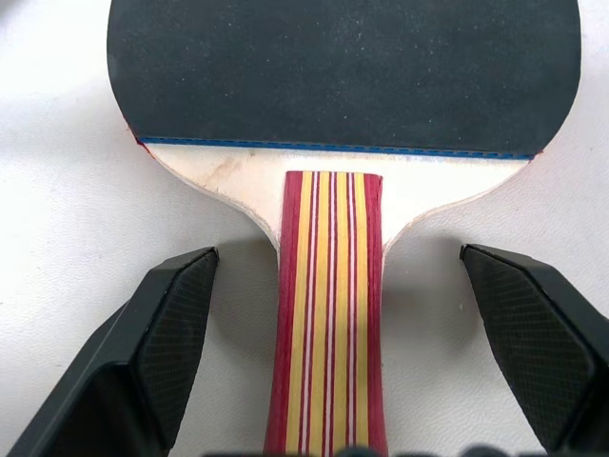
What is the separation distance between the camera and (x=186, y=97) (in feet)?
0.337

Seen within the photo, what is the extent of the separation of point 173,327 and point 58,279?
57 millimetres

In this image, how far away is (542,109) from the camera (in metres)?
0.101

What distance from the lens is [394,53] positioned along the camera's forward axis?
104 mm

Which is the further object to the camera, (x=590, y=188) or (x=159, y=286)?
(x=590, y=188)

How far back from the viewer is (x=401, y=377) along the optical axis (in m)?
0.096

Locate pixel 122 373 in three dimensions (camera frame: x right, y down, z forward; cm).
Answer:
(-2.8, 2.3, 5.8)

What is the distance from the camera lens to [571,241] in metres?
0.109

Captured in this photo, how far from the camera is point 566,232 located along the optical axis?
0.110m

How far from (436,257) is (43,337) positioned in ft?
0.366

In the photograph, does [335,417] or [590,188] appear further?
[590,188]

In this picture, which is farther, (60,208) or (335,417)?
(60,208)

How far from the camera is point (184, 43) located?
10.5cm

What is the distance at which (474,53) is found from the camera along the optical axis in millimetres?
104

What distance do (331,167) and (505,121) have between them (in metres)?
0.049

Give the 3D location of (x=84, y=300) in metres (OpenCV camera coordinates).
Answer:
(-0.060, 0.020, 0.104)

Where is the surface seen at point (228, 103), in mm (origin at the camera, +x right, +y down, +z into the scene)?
(-19, -34, 103)

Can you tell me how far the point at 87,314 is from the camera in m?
0.103

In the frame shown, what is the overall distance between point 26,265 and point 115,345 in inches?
2.66

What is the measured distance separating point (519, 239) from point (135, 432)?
0.108 metres

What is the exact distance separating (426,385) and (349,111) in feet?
0.245
